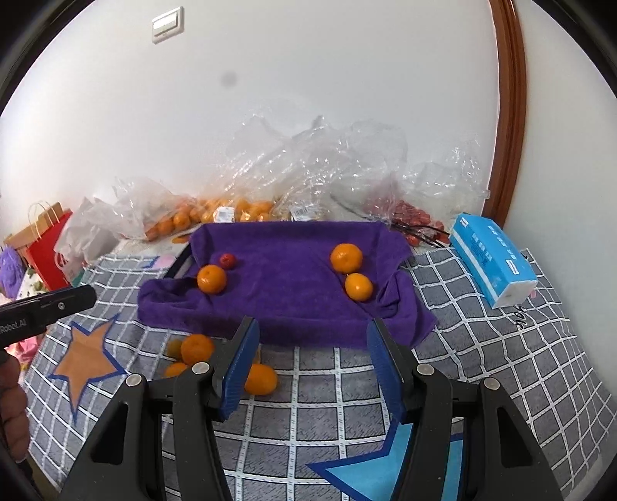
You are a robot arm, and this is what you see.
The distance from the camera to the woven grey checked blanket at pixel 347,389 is 8 inches.
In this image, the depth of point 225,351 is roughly 3 inches.
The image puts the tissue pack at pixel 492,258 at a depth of 10 inches.
